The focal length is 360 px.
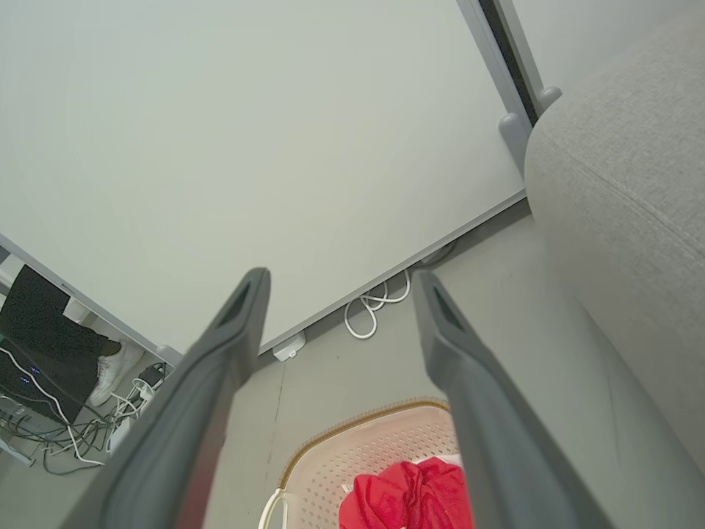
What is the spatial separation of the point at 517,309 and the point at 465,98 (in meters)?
0.39

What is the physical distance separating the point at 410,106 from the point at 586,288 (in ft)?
1.40

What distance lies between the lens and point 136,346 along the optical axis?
175.7 centimetres

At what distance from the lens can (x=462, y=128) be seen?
2.201ft

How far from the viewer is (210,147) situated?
649 millimetres

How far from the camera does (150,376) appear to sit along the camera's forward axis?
131.3 cm

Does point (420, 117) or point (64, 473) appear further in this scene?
point (64, 473)

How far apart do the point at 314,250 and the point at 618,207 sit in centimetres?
59.1

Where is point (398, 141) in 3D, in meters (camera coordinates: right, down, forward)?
(0.085, -0.231, 0.672)

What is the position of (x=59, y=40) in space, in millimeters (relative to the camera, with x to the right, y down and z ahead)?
(-464, -356, 532)

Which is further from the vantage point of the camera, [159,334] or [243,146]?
[159,334]

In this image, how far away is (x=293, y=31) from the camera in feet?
1.84

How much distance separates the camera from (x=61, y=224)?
27.72 inches

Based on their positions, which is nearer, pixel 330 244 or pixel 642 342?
pixel 642 342

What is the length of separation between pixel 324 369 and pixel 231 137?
0.55 m

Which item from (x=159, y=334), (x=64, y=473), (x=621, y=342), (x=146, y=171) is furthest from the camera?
(x=64, y=473)

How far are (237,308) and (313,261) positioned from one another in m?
0.72

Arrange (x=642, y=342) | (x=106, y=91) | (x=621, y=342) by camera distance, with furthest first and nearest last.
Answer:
(x=106, y=91)
(x=621, y=342)
(x=642, y=342)

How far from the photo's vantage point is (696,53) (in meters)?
0.29

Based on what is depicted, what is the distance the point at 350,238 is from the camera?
2.560 ft

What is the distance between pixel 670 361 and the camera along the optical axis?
0.25 meters

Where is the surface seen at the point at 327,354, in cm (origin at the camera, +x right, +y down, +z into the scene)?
(-6.4, 22.3, 89.0)

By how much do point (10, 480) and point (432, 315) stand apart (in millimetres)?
2431
